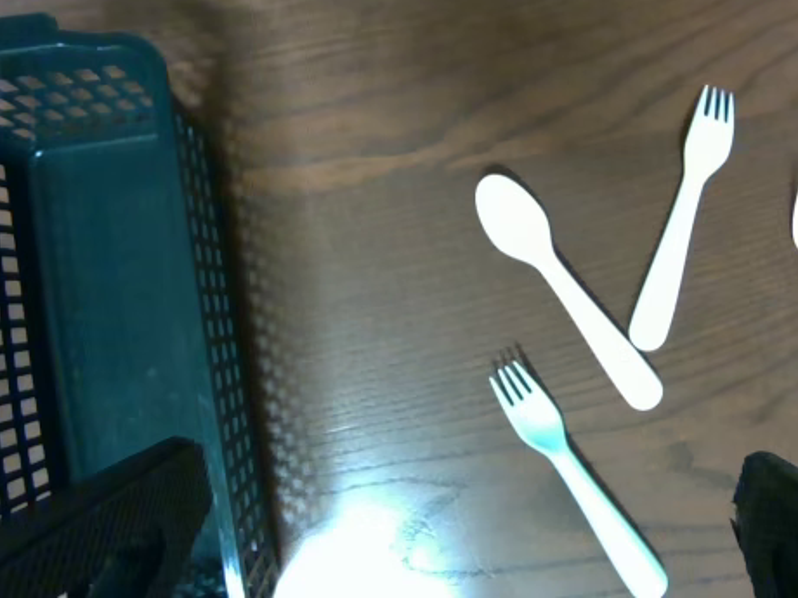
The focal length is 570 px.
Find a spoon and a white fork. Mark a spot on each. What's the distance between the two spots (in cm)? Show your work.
Spoon: pixel (512, 215), depth ≈ 31.5 cm
White fork: pixel (708, 141), depth ≈ 32.2 cm
Offset across the image ≈ 12.1 cm
Depth offset = 32.2 − 31.5 = 0.7 cm
Distance = √(offset across the image² + depth offset²) = √(12.1² + 0.7²) = 12.1 cm
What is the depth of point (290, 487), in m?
0.314
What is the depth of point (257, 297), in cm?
31.6
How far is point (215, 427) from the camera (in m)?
0.230
